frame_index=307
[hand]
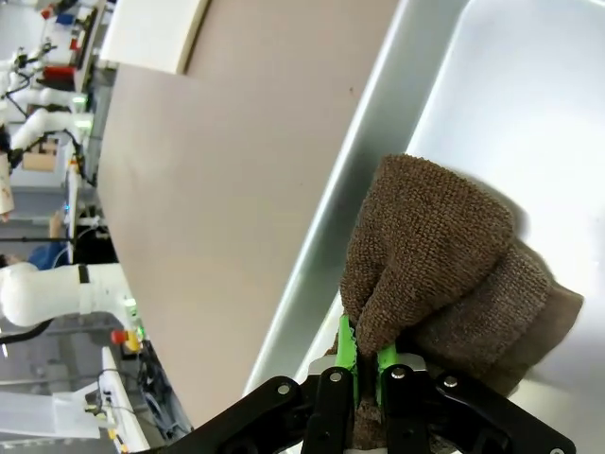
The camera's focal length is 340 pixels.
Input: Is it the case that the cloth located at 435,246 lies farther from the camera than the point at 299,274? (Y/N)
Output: N.
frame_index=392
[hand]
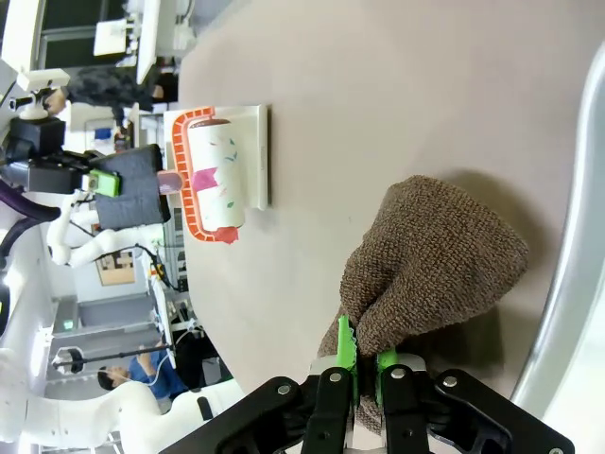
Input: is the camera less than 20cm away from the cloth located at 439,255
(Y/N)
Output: Y.
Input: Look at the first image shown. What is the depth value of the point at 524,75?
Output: 10.7cm.
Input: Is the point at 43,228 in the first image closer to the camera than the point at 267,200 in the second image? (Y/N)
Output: N.
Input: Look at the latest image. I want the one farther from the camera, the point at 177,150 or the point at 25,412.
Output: The point at 25,412.
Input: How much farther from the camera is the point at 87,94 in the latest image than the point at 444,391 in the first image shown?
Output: 159.6cm.
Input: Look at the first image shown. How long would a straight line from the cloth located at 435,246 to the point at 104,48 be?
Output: 40.8cm.
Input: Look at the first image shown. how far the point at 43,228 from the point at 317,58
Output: 523.3cm.
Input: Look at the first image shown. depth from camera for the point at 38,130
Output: 153.7cm.
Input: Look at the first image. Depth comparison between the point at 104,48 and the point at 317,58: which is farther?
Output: The point at 104,48.
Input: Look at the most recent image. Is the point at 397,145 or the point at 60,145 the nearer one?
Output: The point at 397,145.
